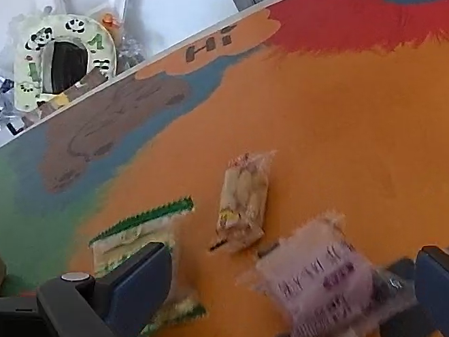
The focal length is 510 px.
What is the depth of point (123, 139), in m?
0.393
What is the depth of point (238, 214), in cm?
23.2
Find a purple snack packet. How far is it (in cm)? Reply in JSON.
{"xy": [326, 286], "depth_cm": 16.9}
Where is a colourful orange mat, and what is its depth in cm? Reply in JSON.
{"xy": [446, 158], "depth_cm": 22.8}
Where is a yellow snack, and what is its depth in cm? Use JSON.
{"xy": [242, 200], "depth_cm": 24.0}
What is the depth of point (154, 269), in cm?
12.4
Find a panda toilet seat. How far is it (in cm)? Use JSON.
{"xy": [50, 69], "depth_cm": 160.5}
